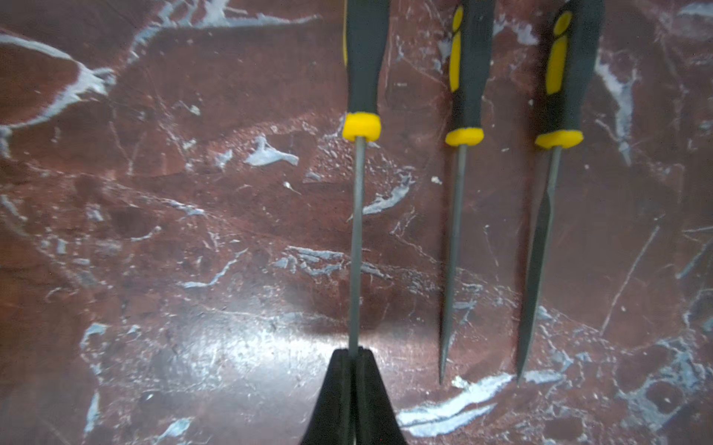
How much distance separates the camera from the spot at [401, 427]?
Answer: 13.4 centimetres
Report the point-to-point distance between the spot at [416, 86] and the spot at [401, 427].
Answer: 16.6 centimetres
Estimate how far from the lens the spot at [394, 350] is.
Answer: 13.2 centimetres
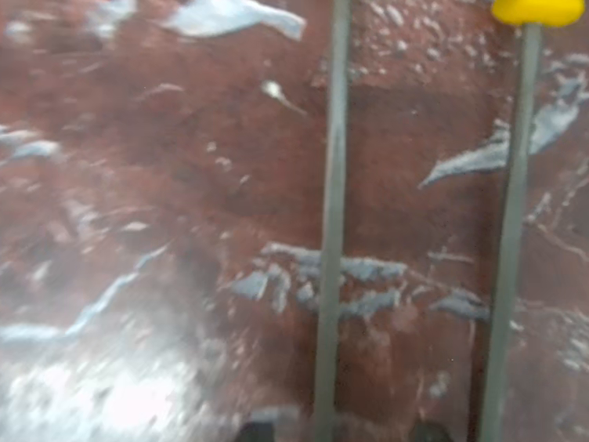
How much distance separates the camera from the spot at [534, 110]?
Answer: 10.1 centimetres
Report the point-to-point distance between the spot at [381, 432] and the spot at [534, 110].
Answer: 7.0 centimetres
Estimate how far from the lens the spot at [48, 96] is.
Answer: 10.5 centimetres
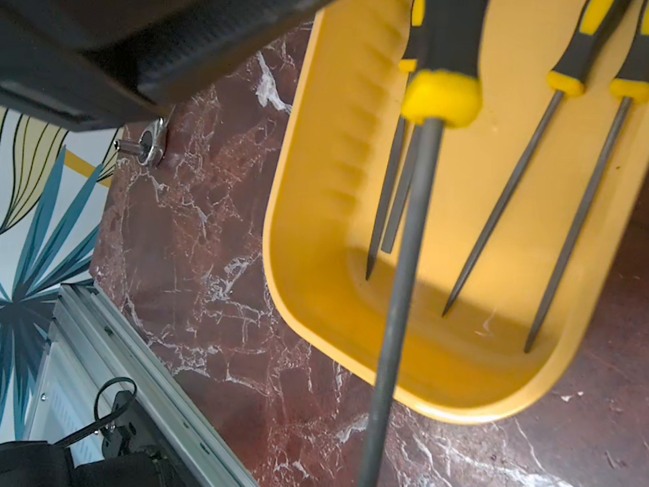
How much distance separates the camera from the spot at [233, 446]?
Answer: 35.1 centimetres
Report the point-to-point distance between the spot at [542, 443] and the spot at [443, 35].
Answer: 19.5 centimetres
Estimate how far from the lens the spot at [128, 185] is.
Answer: 51.0 centimetres
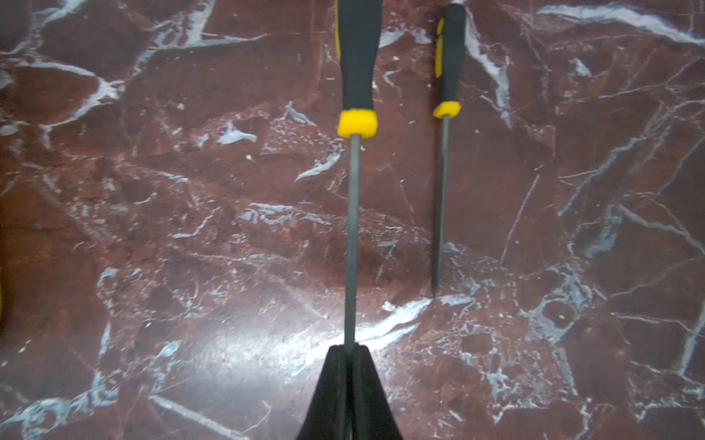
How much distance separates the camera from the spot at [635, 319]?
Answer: 16.3 centimetres
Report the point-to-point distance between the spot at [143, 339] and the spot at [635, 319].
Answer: 32.9 centimetres
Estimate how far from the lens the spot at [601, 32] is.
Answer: 16.4 centimetres
